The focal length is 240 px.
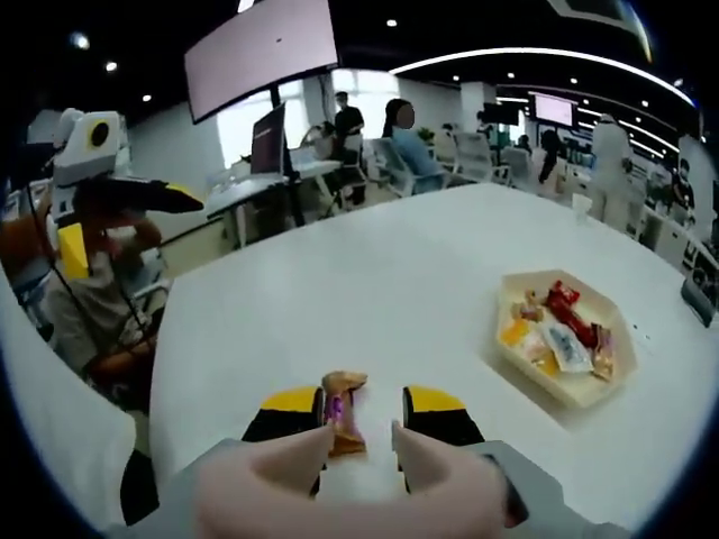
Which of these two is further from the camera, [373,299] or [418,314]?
[373,299]

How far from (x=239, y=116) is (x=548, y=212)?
4458 millimetres

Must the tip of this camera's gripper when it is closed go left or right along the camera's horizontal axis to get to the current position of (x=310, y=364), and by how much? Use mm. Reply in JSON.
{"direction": "left", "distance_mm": 66}

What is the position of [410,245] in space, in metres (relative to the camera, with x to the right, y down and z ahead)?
(0.086, -0.060, 0.428)

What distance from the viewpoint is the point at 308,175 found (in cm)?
181.2

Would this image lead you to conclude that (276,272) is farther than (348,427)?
Yes

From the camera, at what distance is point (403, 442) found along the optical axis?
0.239ft

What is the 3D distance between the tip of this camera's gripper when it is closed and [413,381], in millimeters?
93

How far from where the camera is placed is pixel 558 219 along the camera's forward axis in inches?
20.21

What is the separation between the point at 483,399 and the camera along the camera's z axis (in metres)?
0.174

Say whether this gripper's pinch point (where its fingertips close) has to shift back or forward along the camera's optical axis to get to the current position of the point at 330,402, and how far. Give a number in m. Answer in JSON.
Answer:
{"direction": "forward", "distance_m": 0.043}

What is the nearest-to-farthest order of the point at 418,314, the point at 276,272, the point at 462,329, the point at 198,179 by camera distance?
the point at 462,329 → the point at 418,314 → the point at 276,272 → the point at 198,179

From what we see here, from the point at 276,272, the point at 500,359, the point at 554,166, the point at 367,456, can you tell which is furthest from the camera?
the point at 554,166

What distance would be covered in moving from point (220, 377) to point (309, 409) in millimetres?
205

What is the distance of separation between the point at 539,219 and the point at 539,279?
38.3cm

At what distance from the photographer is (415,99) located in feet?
13.870

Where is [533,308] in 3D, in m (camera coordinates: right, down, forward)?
(0.211, 0.038, 0.241)

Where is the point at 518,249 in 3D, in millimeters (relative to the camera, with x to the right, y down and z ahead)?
(295, -53, 383)

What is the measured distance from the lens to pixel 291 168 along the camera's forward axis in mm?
751

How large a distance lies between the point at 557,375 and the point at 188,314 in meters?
0.503

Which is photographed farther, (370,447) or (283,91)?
(283,91)

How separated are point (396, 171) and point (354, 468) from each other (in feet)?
6.460

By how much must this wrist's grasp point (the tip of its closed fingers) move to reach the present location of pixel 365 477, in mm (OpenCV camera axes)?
(-10, 94, 4)

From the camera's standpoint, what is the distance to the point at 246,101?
2905mm

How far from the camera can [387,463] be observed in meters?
0.141

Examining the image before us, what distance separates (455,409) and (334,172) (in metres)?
2.391

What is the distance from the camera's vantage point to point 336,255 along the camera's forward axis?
424mm
